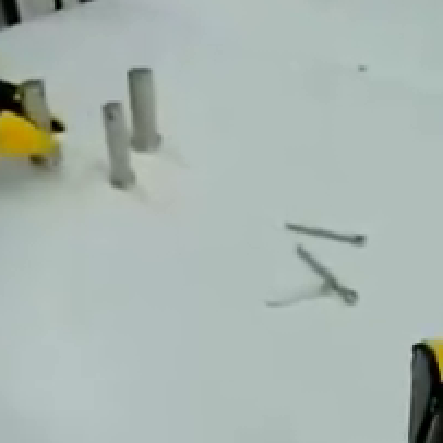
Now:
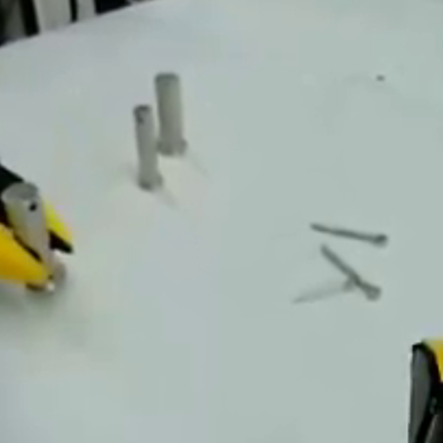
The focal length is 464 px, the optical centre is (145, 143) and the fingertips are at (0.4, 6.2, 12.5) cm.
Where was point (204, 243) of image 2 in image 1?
[178, 242]
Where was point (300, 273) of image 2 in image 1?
[275, 275]
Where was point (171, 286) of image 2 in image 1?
[145, 287]
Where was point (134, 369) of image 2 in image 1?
[111, 372]
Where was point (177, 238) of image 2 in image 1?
[153, 236]
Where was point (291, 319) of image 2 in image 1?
[267, 322]
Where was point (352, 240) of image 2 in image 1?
[329, 240]
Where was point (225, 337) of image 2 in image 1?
[199, 341]
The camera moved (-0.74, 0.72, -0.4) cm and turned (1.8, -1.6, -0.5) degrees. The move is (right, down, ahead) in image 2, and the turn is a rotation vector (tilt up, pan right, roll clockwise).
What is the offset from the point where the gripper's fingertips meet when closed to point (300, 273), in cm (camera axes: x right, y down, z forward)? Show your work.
In image 1: (275, 275)
Lens distortion: too large to triangulate
Estimated depth ~ 25.3 cm
Right of the camera ~ 9.0 cm
Down from the camera ~ 7.6 cm
From the fingertips = (right, down, depth) - fingertips = (9.0, 7.6, 25.3) - (0.4, 6.2, 12.5) = (8.6, 1.4, 12.8) cm
Between the fingers? no
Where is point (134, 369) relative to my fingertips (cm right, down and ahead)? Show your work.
In image 1: (111, 372)
Lens distortion: noticeable, but triangulation still works here
With the camera's turn undone = (111, 372) rotated by (-1.8, 1.6, 0.5) degrees = (121, 390)
Parallax in y = 390 - 369 = 21 px
Pixels from centre = 390 - 143 = 247 px
Depth = (focal length * move down - pixels from centre * move ahead) / parallax = (464 * 0.72 - 247 * (-0.4)) / 21 = (334.08 - (-98.8)) / 21 = 432.88 / 21 = 20.6 cm
Right of the camera ~ -0.6 cm
Down from the camera ~ 11.0 cm
From the fingertips = (right, down, depth) - fingertips = (-0.6, 11.0, 20.6) - (0.4, 6.2, 12.5) = (-1.0, 4.8, 8.1) cm
Between the fingers? no
